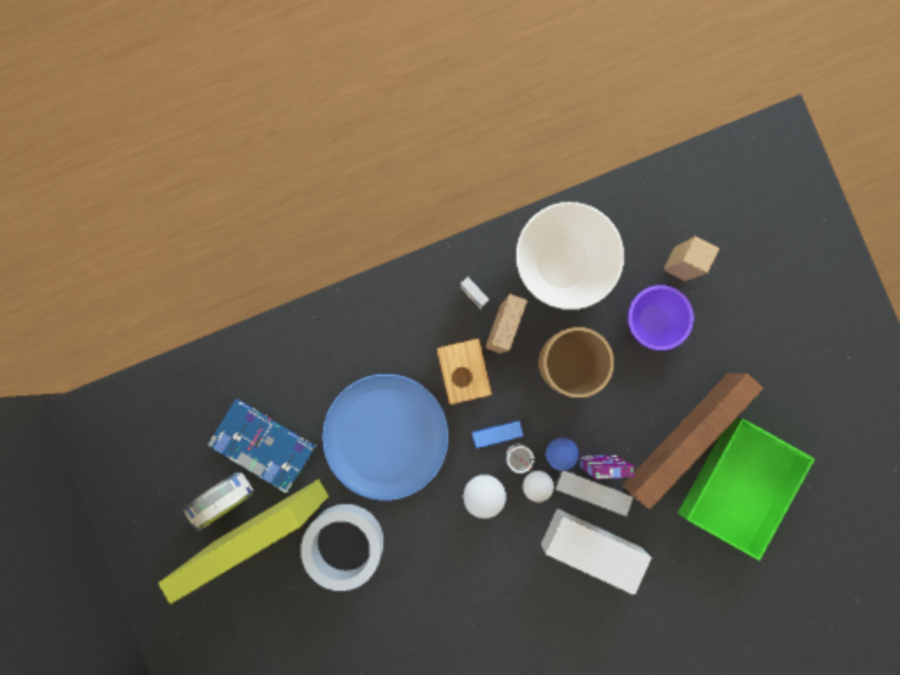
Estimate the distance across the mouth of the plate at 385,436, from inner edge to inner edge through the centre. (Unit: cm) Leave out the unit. 16.3
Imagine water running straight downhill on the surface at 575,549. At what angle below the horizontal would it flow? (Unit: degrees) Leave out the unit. 0
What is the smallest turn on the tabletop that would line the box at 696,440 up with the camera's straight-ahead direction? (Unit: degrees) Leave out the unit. 43
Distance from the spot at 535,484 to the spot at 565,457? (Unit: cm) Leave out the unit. 5.2
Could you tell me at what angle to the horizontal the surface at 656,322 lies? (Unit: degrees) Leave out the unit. 2
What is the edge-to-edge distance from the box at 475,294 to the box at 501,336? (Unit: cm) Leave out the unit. 1.8
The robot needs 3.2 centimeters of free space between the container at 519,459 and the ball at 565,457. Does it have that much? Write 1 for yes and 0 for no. 0
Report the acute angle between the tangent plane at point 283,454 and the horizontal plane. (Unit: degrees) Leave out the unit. 0
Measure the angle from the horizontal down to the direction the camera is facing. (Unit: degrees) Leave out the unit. 88
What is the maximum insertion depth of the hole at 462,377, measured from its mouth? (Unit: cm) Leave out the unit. 3.5
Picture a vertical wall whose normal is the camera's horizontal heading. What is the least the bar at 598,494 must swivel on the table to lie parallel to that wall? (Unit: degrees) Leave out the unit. 21
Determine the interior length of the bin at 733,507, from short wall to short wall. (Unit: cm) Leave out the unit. 14.4
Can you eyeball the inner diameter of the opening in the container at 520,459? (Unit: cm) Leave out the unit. 3.0
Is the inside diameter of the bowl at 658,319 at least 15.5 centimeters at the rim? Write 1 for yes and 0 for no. 0
